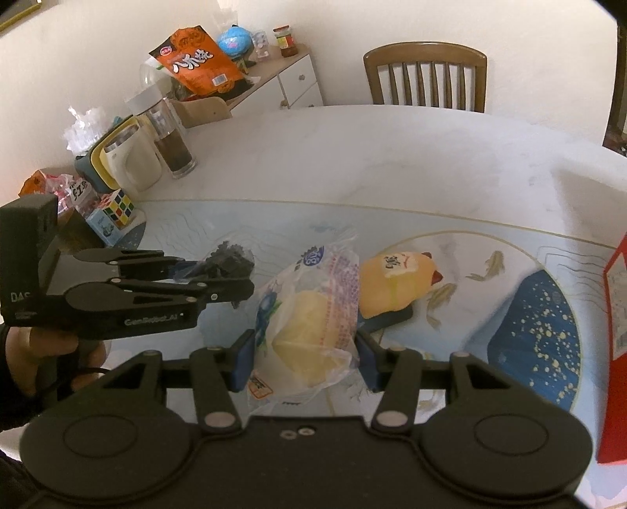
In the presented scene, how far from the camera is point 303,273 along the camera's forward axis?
13.8 cm

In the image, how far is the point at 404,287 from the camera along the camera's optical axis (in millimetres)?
224

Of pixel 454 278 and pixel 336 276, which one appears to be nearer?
pixel 336 276

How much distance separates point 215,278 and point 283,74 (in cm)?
93.1

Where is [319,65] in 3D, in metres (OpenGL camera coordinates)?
(0.051, 0.850, -1.016)

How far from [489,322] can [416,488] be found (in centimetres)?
23.2

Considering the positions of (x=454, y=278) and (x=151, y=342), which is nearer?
(x=454, y=278)

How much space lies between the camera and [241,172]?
470 mm

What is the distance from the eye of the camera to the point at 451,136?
1.290ft

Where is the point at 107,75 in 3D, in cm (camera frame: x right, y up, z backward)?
(-59.0, 56.3, -56.0)

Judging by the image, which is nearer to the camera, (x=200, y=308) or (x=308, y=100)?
(x=200, y=308)

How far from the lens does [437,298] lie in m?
0.247

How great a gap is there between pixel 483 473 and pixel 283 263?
0.295 m

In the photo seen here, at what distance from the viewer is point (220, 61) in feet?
1.934

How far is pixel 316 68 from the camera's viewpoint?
1032 millimetres

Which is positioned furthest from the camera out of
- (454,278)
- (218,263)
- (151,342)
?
(151,342)

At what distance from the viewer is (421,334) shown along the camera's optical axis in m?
0.232

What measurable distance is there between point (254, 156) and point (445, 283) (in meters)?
0.395

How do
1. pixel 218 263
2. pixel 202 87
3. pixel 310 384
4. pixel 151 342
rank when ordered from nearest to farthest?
pixel 310 384, pixel 218 263, pixel 151 342, pixel 202 87

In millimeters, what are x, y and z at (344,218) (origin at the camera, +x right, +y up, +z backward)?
(43, 57, -339)

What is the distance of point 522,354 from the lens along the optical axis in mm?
190

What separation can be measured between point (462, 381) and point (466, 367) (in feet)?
0.034

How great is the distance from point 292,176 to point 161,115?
0.290 m
